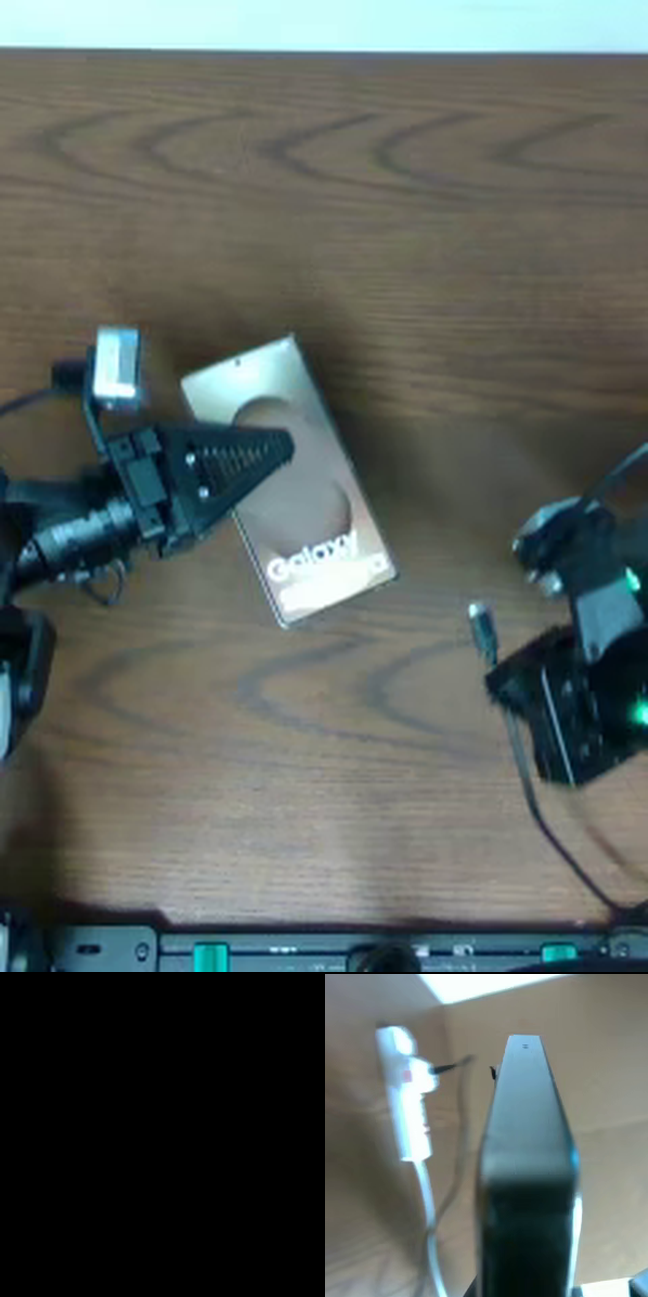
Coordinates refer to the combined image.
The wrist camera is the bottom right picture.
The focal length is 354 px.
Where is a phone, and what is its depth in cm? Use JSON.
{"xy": [526, 1172], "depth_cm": 5.0}
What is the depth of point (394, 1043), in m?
0.53
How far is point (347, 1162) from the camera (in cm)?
39.6
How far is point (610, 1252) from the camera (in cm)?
93.7
